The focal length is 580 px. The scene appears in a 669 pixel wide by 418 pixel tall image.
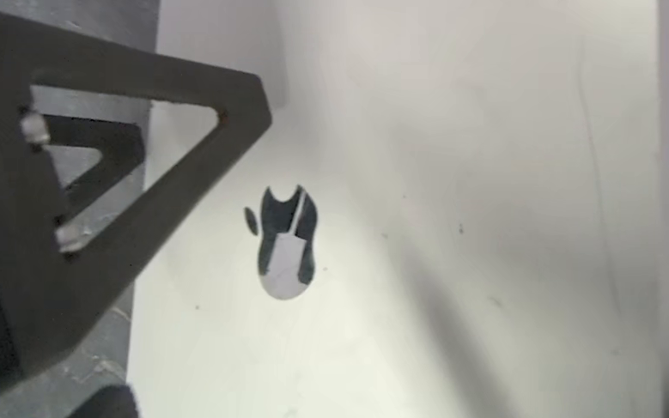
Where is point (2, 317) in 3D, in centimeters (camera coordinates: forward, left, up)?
(11.0, 5.5, -1.5)

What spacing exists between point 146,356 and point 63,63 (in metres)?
0.13

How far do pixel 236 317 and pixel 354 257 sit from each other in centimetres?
5.5

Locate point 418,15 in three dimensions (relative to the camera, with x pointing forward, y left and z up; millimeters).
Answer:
(144, -22, 47)

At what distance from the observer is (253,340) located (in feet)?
0.64

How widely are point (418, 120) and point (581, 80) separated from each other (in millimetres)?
42

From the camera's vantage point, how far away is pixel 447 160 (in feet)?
0.47

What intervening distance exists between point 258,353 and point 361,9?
104 millimetres

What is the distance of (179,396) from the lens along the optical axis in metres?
0.22

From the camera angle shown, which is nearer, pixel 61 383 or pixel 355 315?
pixel 355 315

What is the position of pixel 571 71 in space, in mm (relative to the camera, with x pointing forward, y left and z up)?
(128, -57, 30)

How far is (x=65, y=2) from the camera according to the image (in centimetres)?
29.5

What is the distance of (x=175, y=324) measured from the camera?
0.22m

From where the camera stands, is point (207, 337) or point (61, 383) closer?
point (207, 337)

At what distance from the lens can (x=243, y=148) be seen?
0.497 feet

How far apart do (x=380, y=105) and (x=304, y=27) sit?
0.04 metres

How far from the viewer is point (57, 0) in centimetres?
29.8

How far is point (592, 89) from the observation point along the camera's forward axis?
127 mm

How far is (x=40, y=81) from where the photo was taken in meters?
0.13

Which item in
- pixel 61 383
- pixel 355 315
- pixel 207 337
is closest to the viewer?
pixel 355 315

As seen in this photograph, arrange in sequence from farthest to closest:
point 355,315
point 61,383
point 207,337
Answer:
point 61,383, point 207,337, point 355,315

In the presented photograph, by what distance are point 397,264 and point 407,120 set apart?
35 millimetres
